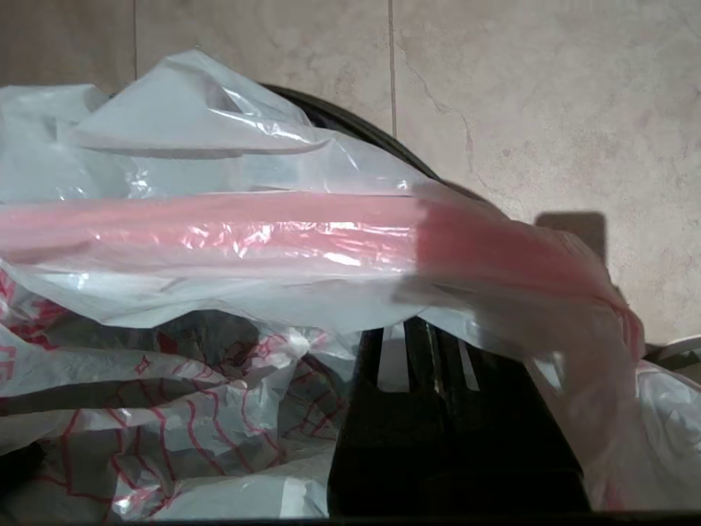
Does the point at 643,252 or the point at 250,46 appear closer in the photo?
the point at 643,252

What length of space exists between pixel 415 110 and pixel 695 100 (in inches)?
8.56

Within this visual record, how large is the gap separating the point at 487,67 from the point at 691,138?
167mm

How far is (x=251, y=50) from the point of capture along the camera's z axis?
47.9 centimetres

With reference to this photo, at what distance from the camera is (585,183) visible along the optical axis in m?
0.362

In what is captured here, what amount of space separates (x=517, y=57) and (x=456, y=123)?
7.2 cm

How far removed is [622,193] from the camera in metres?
0.351

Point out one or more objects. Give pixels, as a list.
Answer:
- bin (353, 128)

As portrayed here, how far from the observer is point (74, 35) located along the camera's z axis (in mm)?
579

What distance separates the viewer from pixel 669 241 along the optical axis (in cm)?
33.9

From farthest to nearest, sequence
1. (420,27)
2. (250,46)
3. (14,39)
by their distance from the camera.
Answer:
(14,39) → (250,46) → (420,27)

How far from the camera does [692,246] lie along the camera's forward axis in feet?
1.094

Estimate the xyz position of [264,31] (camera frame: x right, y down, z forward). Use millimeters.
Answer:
(-84, -230, 472)

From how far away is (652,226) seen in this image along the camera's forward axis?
344mm

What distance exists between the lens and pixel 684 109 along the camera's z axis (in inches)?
13.07

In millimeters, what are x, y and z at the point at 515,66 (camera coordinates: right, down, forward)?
(137, -163, 379)

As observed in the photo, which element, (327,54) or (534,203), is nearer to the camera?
(534,203)

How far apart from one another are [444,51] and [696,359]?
32.0 centimetres
